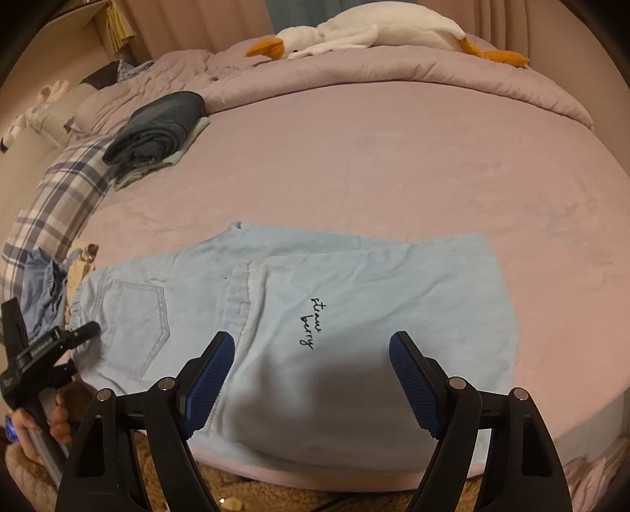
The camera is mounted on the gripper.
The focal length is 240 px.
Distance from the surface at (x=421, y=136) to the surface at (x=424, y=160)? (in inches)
2.6 in
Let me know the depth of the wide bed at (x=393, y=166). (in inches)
10.3 in
